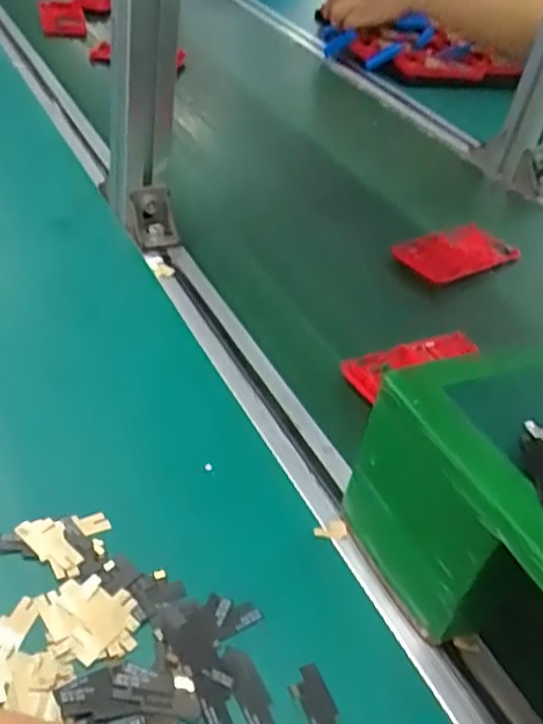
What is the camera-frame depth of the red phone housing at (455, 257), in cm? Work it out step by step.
Edges: (391, 249), (520, 256)
Actual span across the line of sight ≈ 11.6 cm
Span in the image = √((520 − 391)² + (256 − 249)²) = 129 px
Focal length ≈ 720 px
Depth = focal length × actual span / span in the image = 720 × 11.6 / 129 = 64.7 cm
